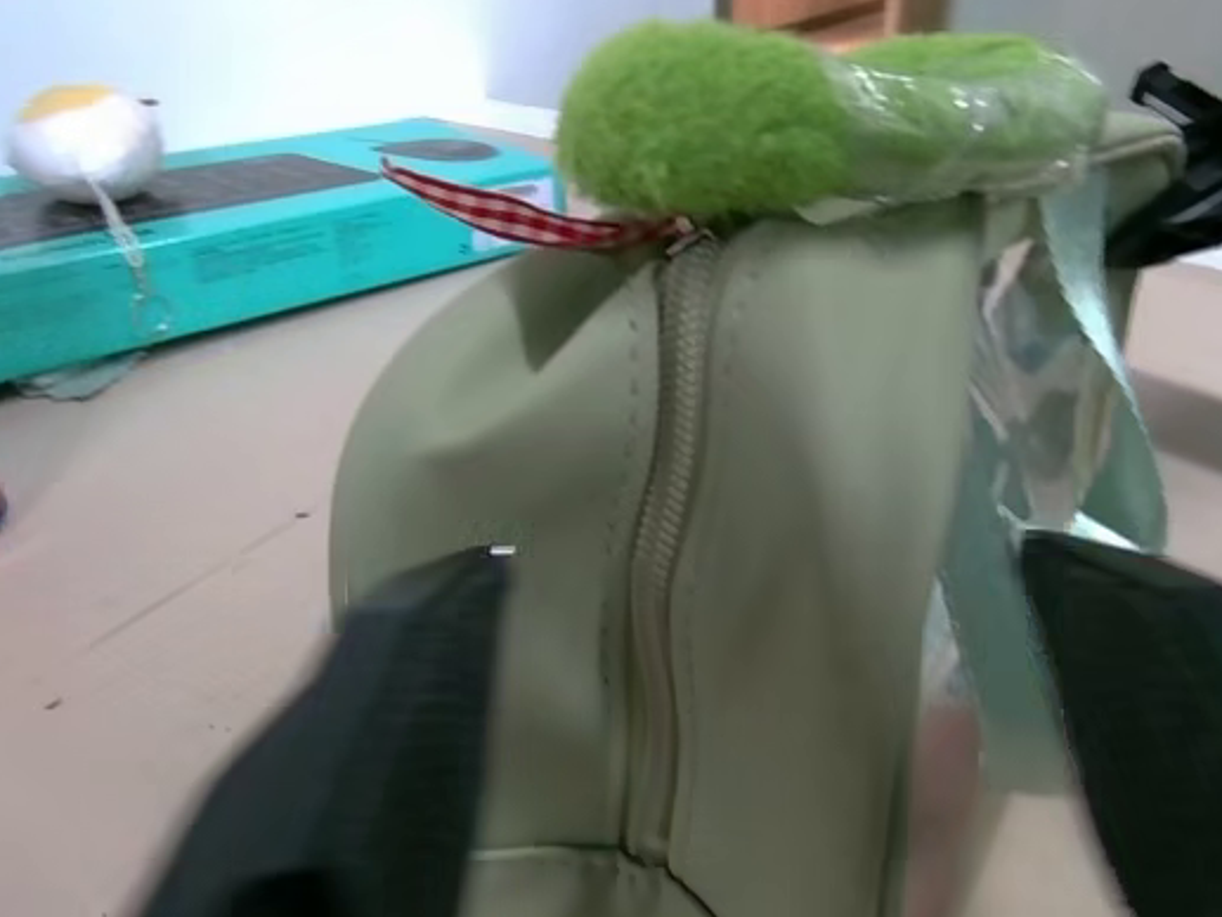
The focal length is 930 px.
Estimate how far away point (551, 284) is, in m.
0.127
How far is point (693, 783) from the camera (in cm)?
12.3
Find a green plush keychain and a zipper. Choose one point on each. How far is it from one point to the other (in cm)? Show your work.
Green plush keychain: pixel (703, 119), depth ≈ 10.4 cm
Zipper: pixel (689, 272), depth ≈ 11.4 cm
Offset in the image plane ≈ 1.5 cm
Depth offset = 11.4 − 10.4 = 1.0 cm
Straight-line distance = √(offset in the image plane² + depth offset²) = √(1.5² + 1.0²) = 1.8 cm
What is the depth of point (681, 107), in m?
0.104
